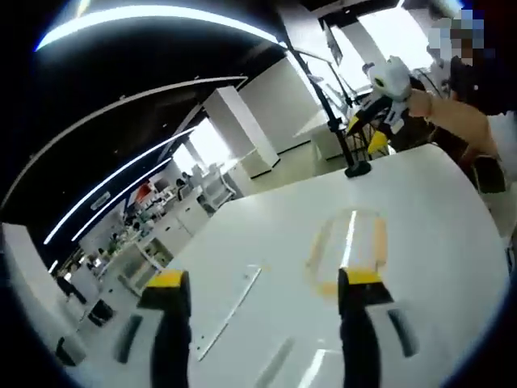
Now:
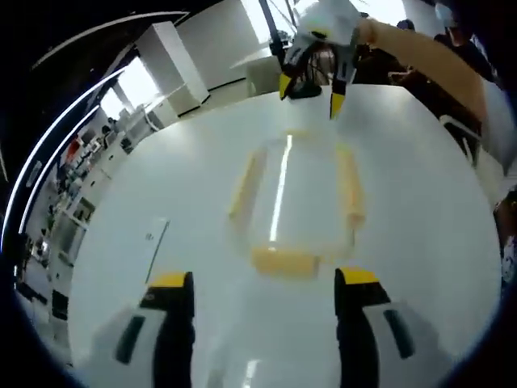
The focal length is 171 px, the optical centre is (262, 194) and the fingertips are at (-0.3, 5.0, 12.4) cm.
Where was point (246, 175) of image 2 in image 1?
[319, 237]
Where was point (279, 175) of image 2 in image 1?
[346, 237]
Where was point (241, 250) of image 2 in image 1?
[313, 287]
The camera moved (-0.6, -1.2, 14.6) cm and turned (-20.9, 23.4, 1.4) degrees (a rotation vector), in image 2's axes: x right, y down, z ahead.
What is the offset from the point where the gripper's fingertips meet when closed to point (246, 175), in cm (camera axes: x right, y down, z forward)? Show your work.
Match in image 1: (319, 237)
Lens distortion: small
Corrected for the turn = (319, 237) rotated by (20.9, -23.4, -1.4) degrees = (246, 172)
Shift in y = 172 - 175 = -3 px, too small to triangulate
Depth ≈ 26.1 cm
Right of the camera = (x - centre x) * depth / focal length = (246 - 262) * 26.1 / 171 = -2.4 cm
Down from the camera = (y - centre y) * depth / focal length = (175 - 194) * 26.1 / 171 = -2.9 cm
Offset = (right, down, depth) - fingertips = (-2.4, -2.9, 26.1) - (-0.3, 5.0, 12.4) = (-2.1, -7.9, 13.7) cm
Between the fingers? no
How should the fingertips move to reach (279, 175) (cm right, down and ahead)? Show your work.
Match in image 1: (346, 237)
Lens distortion: too large to triangulate
Depth ≈ 24.0 cm
Right of the camera = (x - centre x) * depth / focal length = (279 - 262) * 24.0 / 171 = 2.4 cm
Down from the camera = (y - centre y) * depth / focal length = (175 - 194) * 24.0 / 171 = -2.7 cm
Offset = (right, down, depth) - fingertips = (2.4, -2.7, 24.0) - (-0.3, 5.0, 12.4) = (2.7, -7.7, 11.6) cm
Between the fingers? no
